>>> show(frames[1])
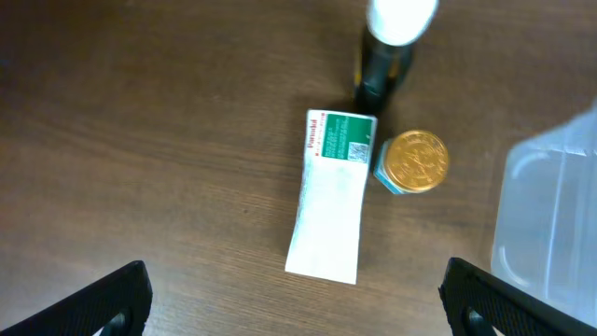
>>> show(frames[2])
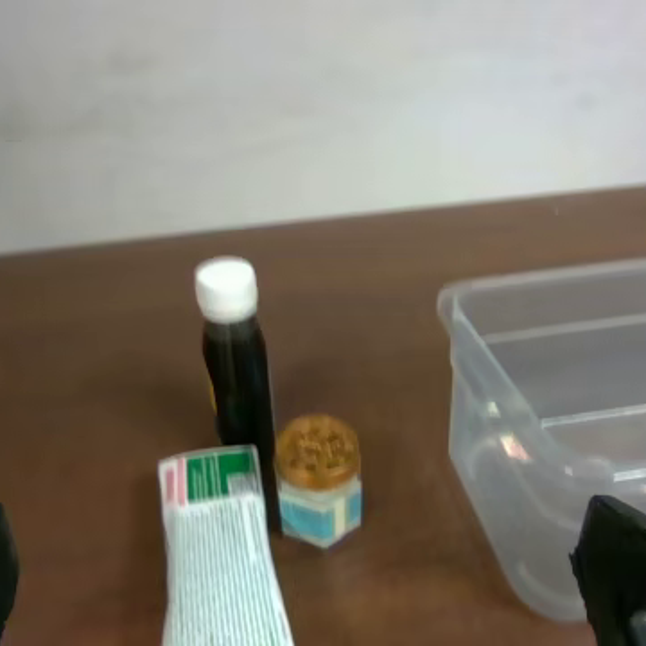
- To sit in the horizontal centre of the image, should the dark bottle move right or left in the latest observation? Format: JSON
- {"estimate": "right"}
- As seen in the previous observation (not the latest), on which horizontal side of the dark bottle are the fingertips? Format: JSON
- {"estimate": "left"}
